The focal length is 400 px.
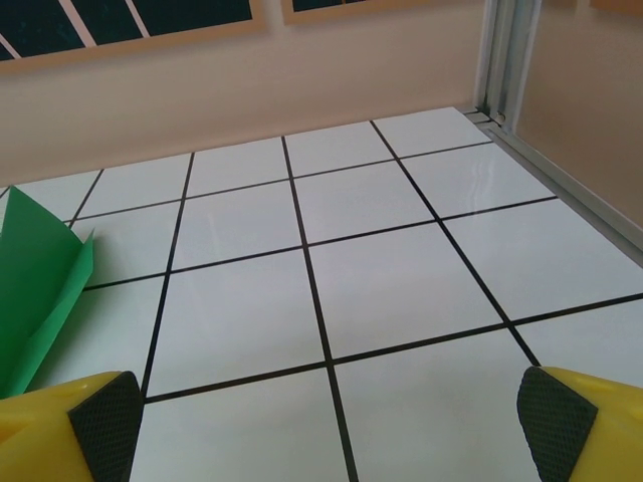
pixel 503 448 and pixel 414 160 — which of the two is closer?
pixel 503 448

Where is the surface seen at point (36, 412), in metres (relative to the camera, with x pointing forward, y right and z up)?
(0.071, -0.052, -0.030)

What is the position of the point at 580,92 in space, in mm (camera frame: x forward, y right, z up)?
(355, 234, 138)

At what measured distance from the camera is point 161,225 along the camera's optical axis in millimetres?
332

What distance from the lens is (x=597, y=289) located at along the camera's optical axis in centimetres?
22.8

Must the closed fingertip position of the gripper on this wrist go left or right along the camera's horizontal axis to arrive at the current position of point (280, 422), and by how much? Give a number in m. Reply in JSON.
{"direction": "left", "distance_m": 0.021}

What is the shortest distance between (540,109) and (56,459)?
473 millimetres

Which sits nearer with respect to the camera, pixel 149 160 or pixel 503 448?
pixel 503 448

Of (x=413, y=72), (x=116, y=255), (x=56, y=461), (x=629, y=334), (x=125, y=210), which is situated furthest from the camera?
(x=413, y=72)

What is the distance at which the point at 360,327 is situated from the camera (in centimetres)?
22.7

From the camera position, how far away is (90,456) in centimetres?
7.6

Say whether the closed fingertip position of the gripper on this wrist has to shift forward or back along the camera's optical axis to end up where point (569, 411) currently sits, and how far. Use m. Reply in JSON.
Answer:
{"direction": "back", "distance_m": 0.018}

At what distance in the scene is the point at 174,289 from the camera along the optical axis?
0.269 meters

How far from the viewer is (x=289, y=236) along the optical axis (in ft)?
0.985

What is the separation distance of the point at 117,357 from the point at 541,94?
0.448 metres

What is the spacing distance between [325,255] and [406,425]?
129 millimetres

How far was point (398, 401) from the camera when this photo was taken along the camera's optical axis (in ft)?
0.625

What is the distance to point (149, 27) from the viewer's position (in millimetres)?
390

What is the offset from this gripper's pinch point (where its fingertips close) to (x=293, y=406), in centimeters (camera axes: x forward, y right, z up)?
(10.1, -1.5, -4.5)

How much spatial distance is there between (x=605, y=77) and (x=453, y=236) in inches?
7.93

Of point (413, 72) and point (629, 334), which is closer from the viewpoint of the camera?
point (629, 334)

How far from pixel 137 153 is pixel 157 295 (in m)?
0.254

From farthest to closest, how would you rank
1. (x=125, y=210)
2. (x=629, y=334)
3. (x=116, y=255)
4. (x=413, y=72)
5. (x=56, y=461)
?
(x=413, y=72)
(x=125, y=210)
(x=116, y=255)
(x=629, y=334)
(x=56, y=461)

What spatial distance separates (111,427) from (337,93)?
43.1cm

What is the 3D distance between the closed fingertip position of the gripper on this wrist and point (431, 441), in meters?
0.107

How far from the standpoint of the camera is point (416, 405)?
18.8cm

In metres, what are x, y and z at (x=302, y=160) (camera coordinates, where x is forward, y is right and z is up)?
(0.393, -0.018, 0.084)
